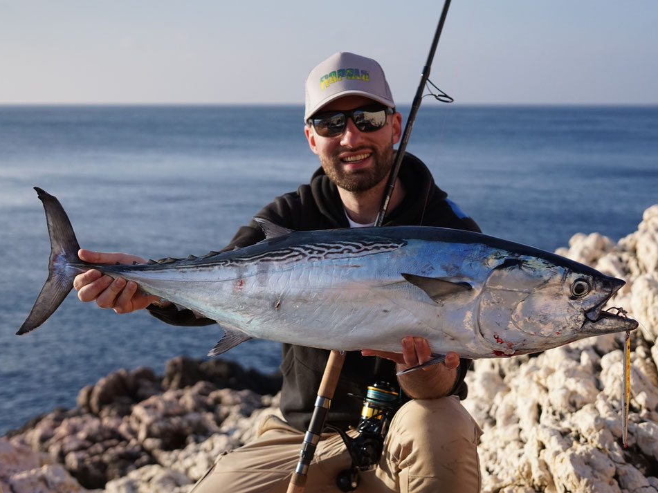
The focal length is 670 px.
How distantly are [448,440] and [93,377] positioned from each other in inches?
362

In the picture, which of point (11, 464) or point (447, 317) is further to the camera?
point (11, 464)

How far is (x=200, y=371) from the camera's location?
9588mm

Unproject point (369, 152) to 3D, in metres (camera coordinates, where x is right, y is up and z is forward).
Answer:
(0.25, 0.57, 4.10)

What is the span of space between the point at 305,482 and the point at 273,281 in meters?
1.26

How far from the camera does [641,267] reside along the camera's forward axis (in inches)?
242

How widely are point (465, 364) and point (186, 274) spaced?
163 centimetres

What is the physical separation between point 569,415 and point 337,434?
1.54m

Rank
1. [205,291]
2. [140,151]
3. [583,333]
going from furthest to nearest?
[140,151] > [205,291] > [583,333]

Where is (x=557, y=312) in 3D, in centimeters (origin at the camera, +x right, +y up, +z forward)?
(89, -26, 263)

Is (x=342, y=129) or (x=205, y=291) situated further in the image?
(x=342, y=129)

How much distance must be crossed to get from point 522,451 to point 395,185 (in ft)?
6.22

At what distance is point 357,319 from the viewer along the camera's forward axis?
283 centimetres

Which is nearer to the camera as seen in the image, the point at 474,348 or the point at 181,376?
the point at 474,348

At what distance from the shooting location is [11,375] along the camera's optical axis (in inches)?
433

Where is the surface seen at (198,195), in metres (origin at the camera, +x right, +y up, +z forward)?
(-5.94, 2.33, 30.55)

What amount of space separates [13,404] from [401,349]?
905 centimetres

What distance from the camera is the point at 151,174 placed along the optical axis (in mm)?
39763

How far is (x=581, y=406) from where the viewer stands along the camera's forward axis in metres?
4.42

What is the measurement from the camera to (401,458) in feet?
11.4

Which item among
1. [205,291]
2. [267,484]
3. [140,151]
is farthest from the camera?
[140,151]

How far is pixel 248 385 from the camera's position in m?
9.30

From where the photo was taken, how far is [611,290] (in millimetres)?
2602
